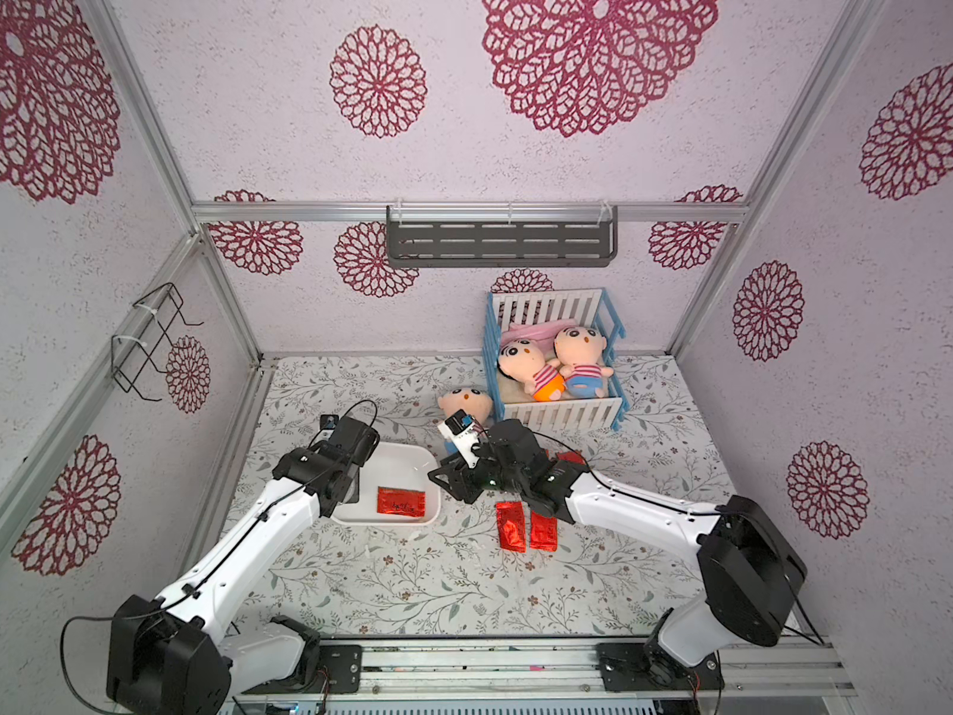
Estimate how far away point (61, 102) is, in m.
0.647
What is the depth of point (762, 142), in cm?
86.8
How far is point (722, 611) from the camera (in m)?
0.477
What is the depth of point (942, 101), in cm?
60.5
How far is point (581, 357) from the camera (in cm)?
103.4
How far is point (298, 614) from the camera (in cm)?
82.1
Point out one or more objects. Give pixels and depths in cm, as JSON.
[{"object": "plush doll blue pants crib", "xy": [582, 348], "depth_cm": 102.7}, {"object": "plush doll orange pants", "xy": [520, 360], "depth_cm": 104.5}, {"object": "pink pillow in crib", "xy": [542, 333], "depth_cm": 113.6}]
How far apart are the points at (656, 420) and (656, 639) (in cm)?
57.3
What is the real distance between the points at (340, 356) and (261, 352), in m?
0.235
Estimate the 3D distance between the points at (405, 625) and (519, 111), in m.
0.967
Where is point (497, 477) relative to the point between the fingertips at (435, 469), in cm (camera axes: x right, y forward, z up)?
10.2, -10.3, 0.4
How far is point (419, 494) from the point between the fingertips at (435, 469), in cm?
15.4
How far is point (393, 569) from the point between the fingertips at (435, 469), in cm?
22.7
